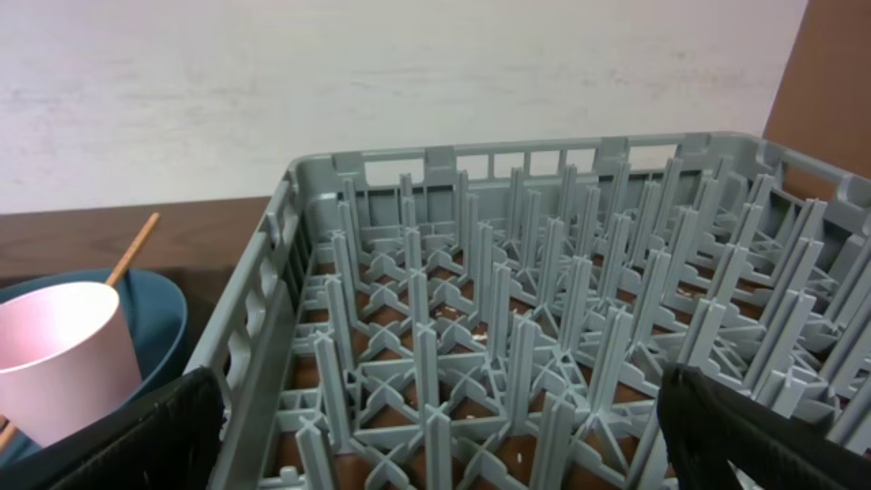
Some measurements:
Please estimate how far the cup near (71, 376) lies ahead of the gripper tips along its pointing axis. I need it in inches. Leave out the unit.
4.2
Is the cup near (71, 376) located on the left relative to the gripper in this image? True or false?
True
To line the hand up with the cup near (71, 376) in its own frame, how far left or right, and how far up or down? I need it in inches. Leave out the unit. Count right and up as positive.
-7.5, -3.5
